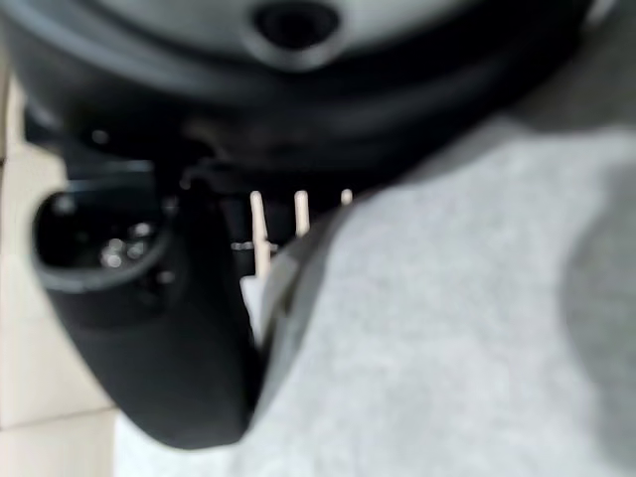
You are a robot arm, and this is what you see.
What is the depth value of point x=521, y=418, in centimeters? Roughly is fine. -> Approximately 5 centimeters.
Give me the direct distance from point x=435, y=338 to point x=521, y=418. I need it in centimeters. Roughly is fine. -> Just about 2 centimeters.
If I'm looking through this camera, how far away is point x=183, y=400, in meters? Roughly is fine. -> 0.08 meters from the camera.
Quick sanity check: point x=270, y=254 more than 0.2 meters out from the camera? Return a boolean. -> False
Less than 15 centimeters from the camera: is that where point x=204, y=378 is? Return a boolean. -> True
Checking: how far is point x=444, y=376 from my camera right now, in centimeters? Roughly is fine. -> It's about 8 centimeters away.
